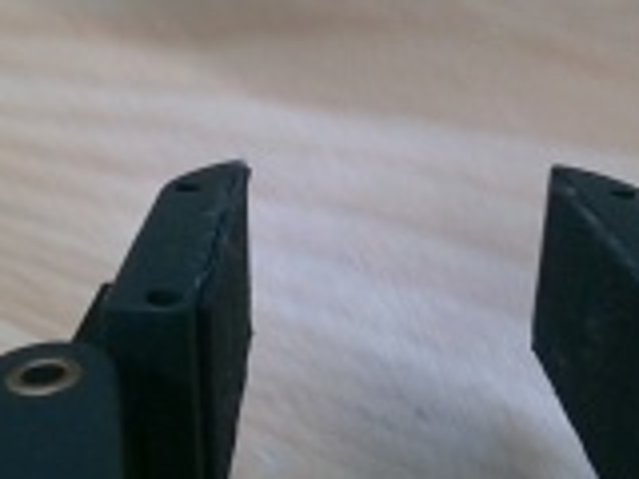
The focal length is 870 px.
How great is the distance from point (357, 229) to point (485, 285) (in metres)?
0.023

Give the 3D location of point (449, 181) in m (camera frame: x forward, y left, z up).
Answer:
(0.146, -0.022, 0.010)

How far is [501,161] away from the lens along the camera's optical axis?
5.79 inches

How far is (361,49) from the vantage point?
0.164m

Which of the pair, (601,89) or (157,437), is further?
(601,89)

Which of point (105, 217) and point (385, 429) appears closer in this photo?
point (385, 429)

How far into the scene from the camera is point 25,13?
7.03 inches

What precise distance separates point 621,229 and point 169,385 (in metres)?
0.046

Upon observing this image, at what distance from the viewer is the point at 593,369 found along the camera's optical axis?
3.45 inches

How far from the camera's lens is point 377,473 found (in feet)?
0.403

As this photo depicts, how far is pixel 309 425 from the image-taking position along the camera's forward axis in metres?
0.127

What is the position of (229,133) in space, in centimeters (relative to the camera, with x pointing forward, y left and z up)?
(15.7, 1.6, 1.9)

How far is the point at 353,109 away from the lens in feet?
0.513

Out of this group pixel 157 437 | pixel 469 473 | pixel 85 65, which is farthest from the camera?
pixel 85 65

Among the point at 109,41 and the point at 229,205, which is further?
the point at 109,41

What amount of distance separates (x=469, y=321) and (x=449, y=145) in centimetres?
3.4

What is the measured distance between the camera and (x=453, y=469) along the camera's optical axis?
122mm

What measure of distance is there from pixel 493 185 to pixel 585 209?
0.180 feet

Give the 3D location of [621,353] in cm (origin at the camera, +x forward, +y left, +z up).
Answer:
(8.1, -2.8, -1.1)

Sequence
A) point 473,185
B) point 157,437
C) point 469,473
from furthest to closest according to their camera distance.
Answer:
point 473,185 → point 469,473 → point 157,437

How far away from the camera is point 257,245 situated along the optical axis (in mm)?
144

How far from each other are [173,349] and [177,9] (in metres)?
0.116

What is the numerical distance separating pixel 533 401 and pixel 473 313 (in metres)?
0.016
